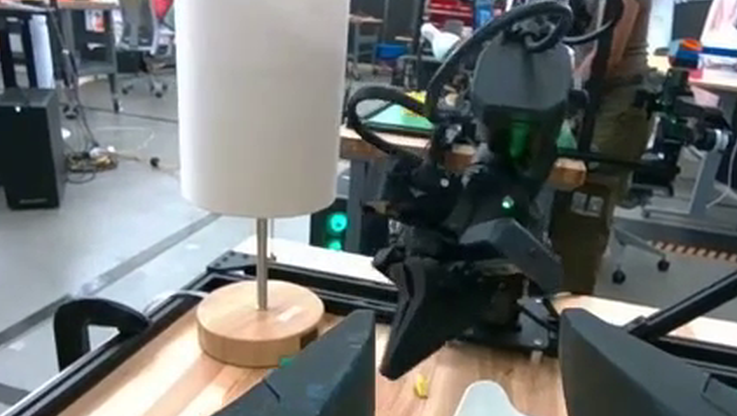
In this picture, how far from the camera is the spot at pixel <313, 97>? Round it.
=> The camera is 53 cm from the spot at pixel <313, 97>.
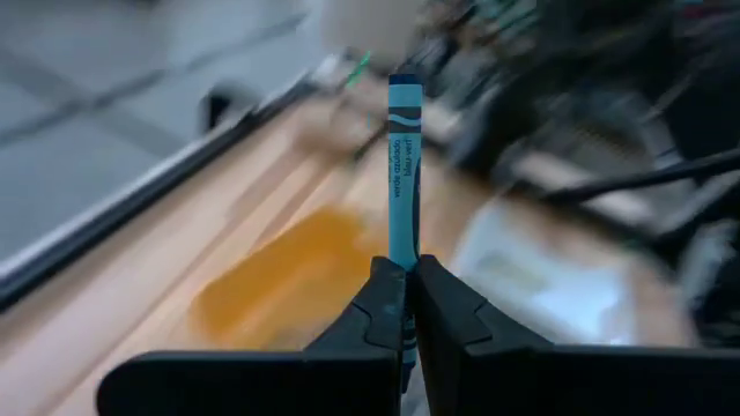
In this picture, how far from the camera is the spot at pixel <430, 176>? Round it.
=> The camera is 64 cm from the spot at pixel <430, 176>.
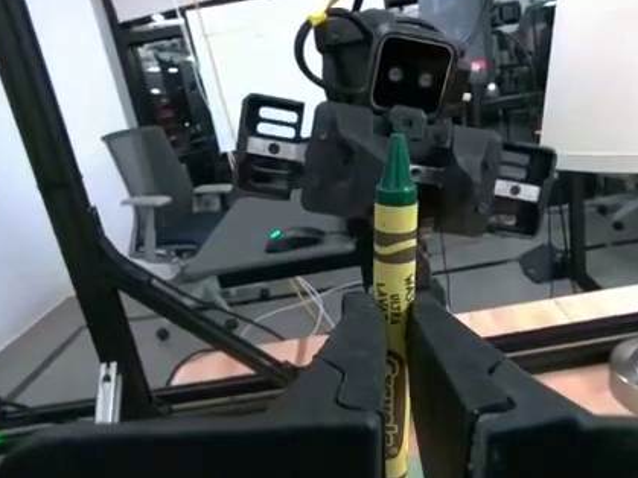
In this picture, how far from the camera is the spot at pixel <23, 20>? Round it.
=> The camera is 52 cm from the spot at pixel <23, 20>.
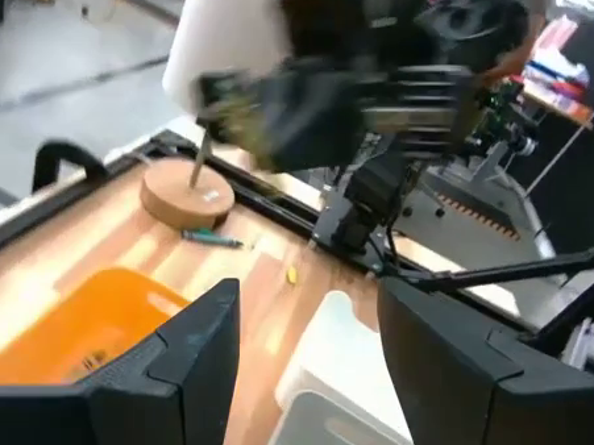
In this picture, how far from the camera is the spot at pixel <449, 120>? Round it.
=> The camera is 26 cm from the spot at pixel <449, 120>.
